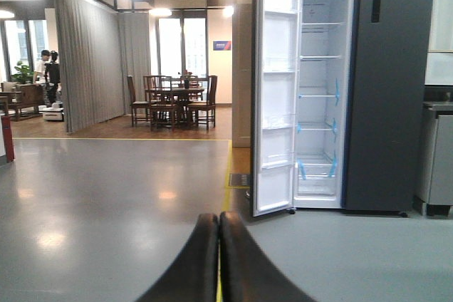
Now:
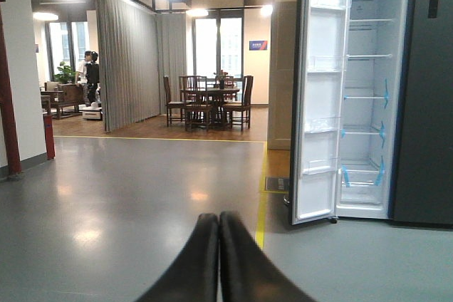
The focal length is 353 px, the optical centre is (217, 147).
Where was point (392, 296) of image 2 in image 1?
[341, 276]
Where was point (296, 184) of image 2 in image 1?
[256, 178]
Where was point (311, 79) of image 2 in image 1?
[267, 79]
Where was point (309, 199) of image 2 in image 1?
[268, 192]
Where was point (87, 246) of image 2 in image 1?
[52, 245]
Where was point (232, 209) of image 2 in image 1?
[197, 204]
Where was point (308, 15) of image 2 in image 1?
[263, 18]
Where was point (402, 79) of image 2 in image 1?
[350, 78]
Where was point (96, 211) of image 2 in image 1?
[60, 212]
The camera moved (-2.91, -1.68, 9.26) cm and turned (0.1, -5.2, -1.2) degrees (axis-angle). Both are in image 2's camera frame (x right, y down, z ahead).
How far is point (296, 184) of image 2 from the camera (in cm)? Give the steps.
Match in image 1: (256, 178)
Lens distortion: small
With the camera's turn undone = (256, 178) rotated by (-0.1, 5.2, 1.2) degrees = (288, 180)
Shift in x = 288 - 296 = -8 px, too small to triangulate
Estimated depth ≈ 228.0 cm
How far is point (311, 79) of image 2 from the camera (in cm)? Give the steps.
Match in image 1: (267, 79)
Lens distortion: small
With the camera's turn undone = (267, 79) rotated by (-0.1, 5.2, 1.2) degrees = (302, 80)
Shift in x = 302 - 311 = -9 px, too small to triangulate
Estimated depth ≈ 218.2 cm
